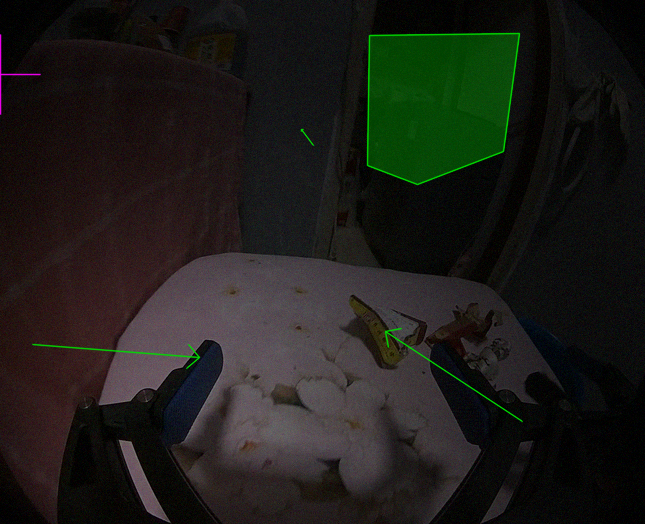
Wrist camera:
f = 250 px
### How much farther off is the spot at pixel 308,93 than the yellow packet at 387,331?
268 mm

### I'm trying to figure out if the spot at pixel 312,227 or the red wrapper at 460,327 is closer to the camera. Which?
the red wrapper at 460,327

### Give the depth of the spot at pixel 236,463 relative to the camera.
107 mm

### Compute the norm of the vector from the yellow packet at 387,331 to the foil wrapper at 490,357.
106 mm

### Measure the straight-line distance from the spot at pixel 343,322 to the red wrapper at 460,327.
111 mm

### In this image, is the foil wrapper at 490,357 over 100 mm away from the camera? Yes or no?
yes

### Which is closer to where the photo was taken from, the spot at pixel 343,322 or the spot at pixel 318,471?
the spot at pixel 318,471

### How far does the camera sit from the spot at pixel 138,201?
174 mm

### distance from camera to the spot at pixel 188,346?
169 mm

